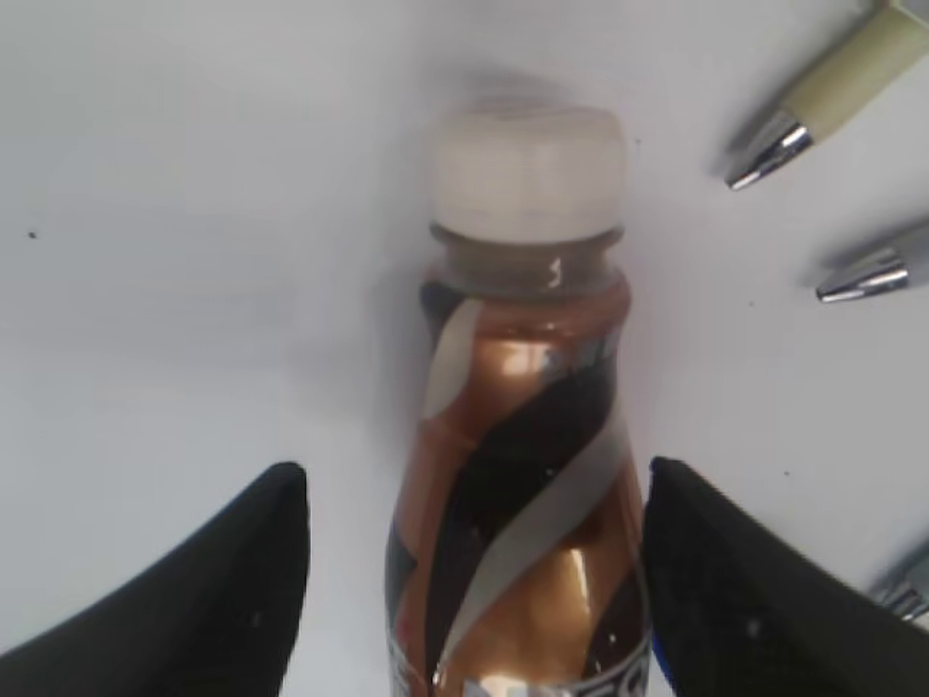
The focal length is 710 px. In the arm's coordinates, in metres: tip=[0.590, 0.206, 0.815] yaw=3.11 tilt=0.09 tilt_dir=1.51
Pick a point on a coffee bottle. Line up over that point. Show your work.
Coffee bottle: pixel (516, 479)
Spot straight below the gripper: (479, 496)
Error right in the picture ≈ 0.006 m
Error up in the picture ≈ 0.003 m
Picture right, in the arm's axes = (cos(yaw), sin(yaw)) = (cos(3.11), sin(3.11)) = (-1.000, 0.032)
Picture up, in the arm's axes = (-sin(yaw), cos(yaw)) = (-0.032, -1.000)
Move = error right * picture right + error up * picture up = 0.006 * (-1.000, 0.032) + 0.003 * (-0.032, -1.000) = (-0.006, -0.003) m
Target = tip + move = (0.590, 0.206) + (-0.006, -0.003) = (0.584, 0.203) m
Length of the move = sqrt((-0.006)^2 + (-0.003)^2) = 0.007 m
Lined up to begin with (within 0.02 m)? 0.007 < 0.02, so yes
